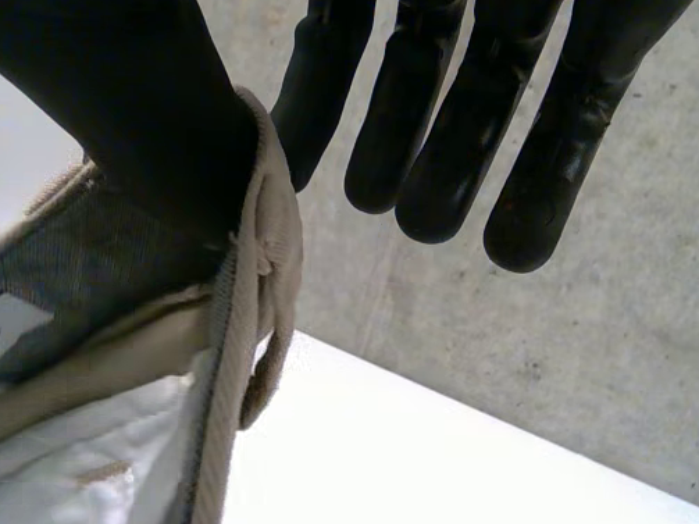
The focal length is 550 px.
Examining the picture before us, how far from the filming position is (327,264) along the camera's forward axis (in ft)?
2.442

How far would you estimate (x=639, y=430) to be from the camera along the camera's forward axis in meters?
0.588

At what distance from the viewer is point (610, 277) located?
1.929 ft

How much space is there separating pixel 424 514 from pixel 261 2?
0.671 meters

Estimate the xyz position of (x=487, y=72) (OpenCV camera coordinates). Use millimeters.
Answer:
(33, -45, 129)

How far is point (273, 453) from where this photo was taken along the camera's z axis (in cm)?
46.0

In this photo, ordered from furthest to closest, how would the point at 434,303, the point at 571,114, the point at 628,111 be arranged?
the point at 434,303, the point at 628,111, the point at 571,114

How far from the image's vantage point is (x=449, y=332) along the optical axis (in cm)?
67.6

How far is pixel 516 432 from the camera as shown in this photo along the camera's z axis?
2.073 ft

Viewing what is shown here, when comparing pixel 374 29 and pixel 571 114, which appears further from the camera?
pixel 374 29

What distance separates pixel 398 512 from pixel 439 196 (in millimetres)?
364

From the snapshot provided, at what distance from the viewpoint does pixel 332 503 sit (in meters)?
0.417

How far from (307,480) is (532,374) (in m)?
0.319

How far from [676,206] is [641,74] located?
14.1 centimetres

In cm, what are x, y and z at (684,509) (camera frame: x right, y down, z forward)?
(34.1, 25.2, 55.4)

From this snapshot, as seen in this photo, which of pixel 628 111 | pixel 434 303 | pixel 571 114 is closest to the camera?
pixel 571 114

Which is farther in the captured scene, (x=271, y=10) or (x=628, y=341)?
(x=271, y=10)

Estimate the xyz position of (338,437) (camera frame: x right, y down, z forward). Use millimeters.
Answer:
(-10, 164, 513)

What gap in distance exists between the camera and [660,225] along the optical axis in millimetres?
562

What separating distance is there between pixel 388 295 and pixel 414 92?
57.7 centimetres

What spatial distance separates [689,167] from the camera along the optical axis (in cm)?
54.6

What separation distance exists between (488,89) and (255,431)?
0.422 m

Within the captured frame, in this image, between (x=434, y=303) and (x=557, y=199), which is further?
(x=434, y=303)
